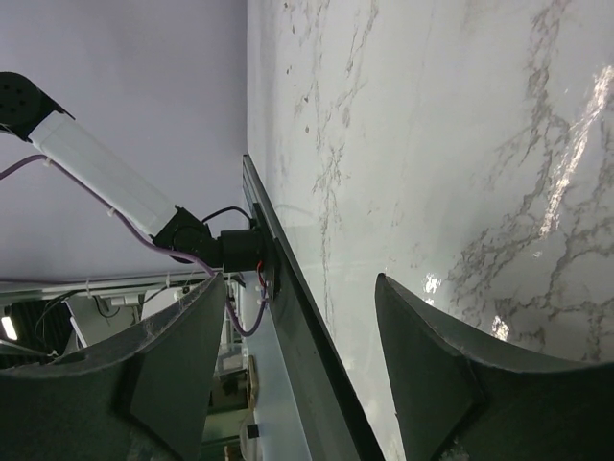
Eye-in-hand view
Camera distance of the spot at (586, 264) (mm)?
roughly 94 mm
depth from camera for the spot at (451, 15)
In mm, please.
roughly 137 mm
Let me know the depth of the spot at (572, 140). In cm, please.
roughly 9.5 cm
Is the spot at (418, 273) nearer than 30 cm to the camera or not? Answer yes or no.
yes
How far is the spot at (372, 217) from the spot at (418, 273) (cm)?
roughly 5.3 cm
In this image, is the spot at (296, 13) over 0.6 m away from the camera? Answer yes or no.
no
